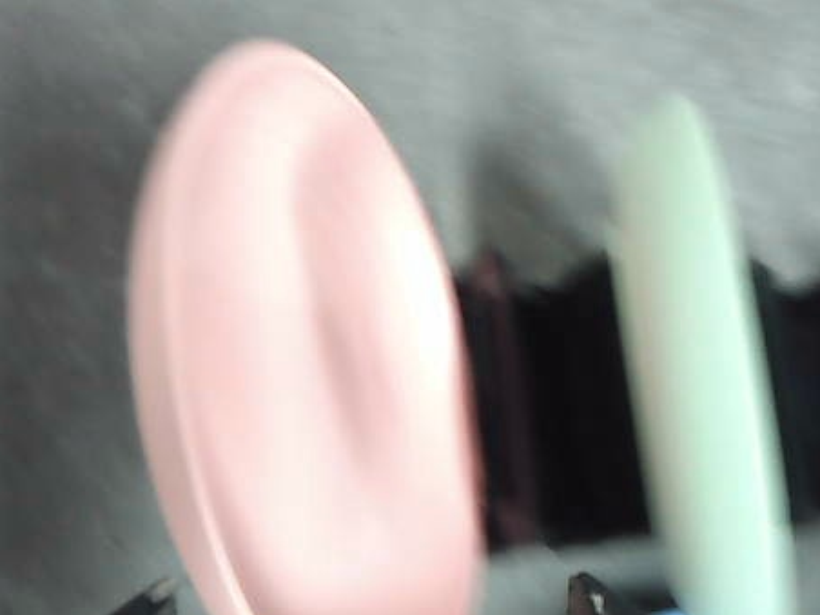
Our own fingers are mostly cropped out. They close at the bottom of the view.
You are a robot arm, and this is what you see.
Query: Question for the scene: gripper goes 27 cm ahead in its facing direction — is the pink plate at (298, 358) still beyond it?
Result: Nope
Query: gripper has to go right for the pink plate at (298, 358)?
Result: Nope
